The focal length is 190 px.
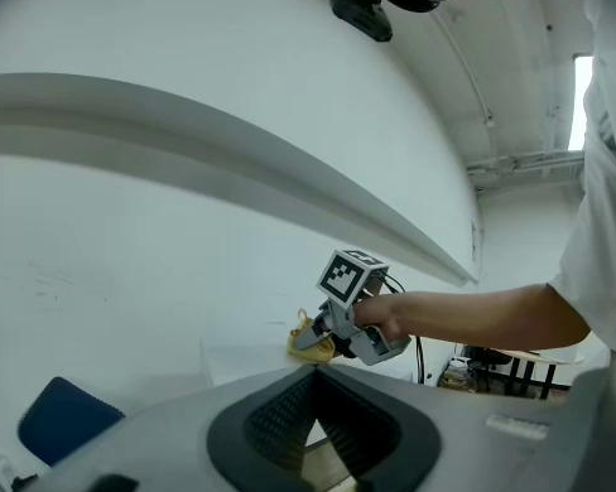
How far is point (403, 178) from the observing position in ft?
2.837

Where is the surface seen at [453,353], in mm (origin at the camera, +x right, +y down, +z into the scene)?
(1973, 1381, 1915)

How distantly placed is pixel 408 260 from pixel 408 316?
3.401 ft

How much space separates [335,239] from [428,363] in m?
1.583

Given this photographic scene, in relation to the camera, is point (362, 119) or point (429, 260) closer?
point (362, 119)

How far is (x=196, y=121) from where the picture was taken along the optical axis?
413 millimetres

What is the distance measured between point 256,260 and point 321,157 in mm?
365

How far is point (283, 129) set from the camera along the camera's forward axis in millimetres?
477

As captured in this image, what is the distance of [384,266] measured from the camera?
0.266m

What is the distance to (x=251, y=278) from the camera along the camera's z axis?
56.1cm

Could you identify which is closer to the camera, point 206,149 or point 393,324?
point 393,324

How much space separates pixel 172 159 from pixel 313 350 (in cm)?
59.6

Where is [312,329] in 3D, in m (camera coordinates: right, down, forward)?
(0.007, 0.129, 0.275)

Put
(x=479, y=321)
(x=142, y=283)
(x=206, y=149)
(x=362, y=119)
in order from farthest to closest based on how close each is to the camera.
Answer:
(x=362, y=119), (x=206, y=149), (x=142, y=283), (x=479, y=321)

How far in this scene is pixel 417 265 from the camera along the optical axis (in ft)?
3.958

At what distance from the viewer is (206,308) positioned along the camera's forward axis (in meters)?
0.473

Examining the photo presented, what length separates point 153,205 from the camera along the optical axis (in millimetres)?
423

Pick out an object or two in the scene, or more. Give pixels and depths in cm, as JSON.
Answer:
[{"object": "cloth", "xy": [309, 355], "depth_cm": 29.6}]
